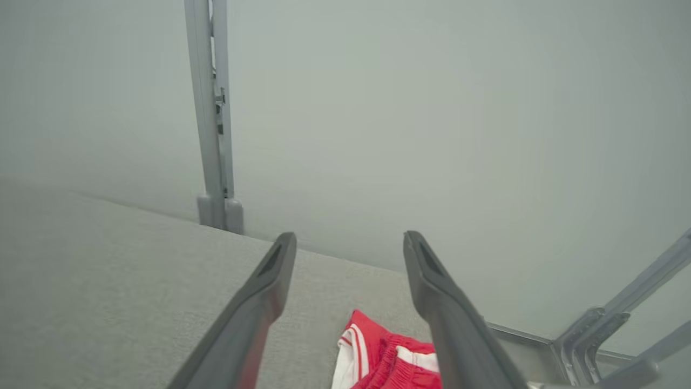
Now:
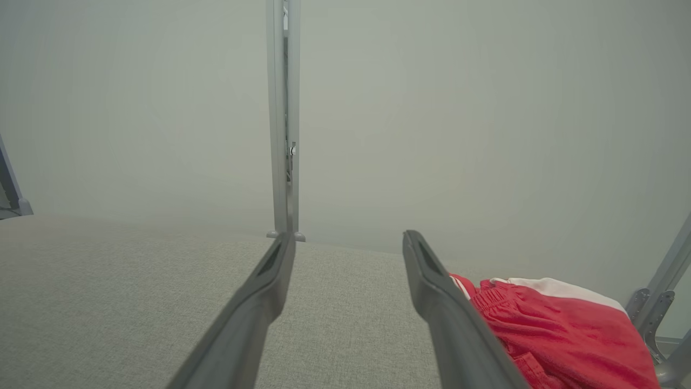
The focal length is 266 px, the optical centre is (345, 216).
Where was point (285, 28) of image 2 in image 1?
out of view
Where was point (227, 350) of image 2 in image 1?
on the gripper
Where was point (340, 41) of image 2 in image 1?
out of view
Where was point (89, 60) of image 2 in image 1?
out of view
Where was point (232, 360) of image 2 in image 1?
on the gripper
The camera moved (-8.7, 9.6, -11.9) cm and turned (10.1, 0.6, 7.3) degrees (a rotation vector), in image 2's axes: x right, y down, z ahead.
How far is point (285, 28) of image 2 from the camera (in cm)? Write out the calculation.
Same point in image 1: out of view, so can't triangulate
Estimated depth ~ 62.1 cm
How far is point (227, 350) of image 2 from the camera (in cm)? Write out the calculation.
Same point in image 1: it moves with the camera, so can't triangulate
Estimated depth ~ 6.2 cm
